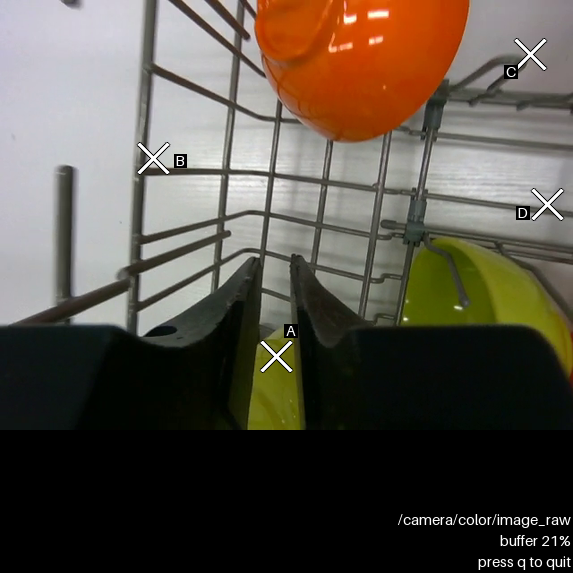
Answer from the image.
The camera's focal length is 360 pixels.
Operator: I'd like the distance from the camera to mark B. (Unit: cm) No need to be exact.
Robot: 31 centimetres
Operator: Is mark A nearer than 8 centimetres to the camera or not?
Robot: nope
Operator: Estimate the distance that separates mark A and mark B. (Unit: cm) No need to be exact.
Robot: 20 centimetres
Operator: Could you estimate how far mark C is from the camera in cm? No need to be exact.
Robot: 23 centimetres
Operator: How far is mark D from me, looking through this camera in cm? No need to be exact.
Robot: 24 centimetres
